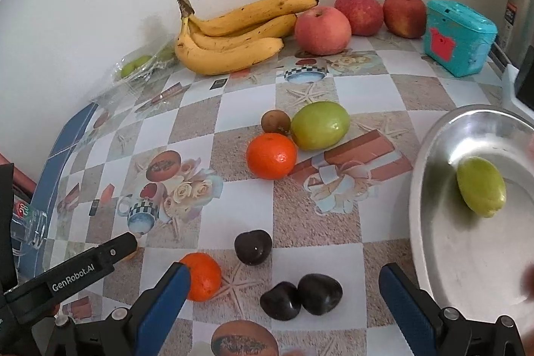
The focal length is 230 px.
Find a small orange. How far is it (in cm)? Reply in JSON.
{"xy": [270, 153], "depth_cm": 16.9}
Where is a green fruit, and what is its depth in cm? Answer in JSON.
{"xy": [318, 126], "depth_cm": 16.8}
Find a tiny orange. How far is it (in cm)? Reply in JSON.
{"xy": [205, 271], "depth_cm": 14.9}
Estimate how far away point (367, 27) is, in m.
0.243
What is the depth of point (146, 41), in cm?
33.0
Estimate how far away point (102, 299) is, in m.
0.182
